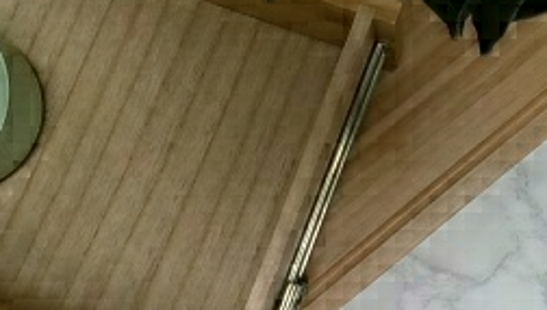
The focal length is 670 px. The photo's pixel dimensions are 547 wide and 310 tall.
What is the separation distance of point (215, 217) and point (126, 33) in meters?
0.137

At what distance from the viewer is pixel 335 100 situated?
0.335m

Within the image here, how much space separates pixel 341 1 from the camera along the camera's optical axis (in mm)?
342

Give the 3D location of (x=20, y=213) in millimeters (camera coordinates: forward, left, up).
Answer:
(456, 163, -38)

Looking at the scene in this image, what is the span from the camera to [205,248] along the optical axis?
43.0cm

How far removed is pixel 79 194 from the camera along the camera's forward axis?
0.451m

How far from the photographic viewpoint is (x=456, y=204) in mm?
420

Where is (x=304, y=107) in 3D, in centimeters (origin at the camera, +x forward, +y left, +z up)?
(42.7, -2.0, 3.1)

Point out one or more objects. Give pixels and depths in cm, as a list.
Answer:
- bamboo cutting board [482,137]: 42.0 cm

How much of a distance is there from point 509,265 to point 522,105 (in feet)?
0.344

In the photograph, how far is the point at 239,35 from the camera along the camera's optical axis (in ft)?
1.445

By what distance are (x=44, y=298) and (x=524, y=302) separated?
12.10 inches

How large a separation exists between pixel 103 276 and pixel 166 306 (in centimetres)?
4.6

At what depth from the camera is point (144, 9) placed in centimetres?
45.5

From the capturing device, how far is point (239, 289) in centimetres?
42.3
